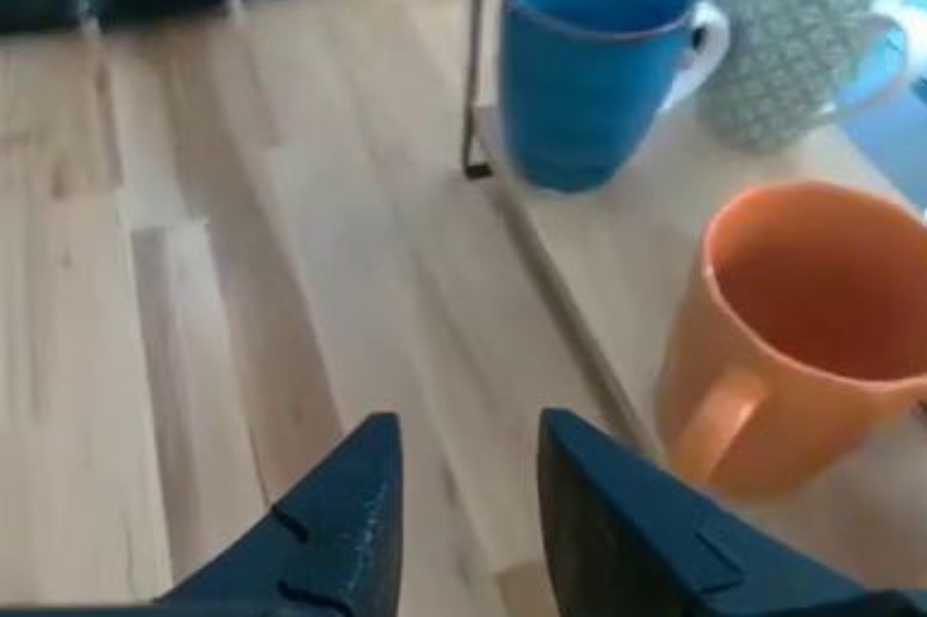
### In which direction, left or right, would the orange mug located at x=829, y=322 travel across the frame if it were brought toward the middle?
left

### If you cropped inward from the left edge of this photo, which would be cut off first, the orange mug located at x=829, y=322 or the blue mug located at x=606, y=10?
the blue mug

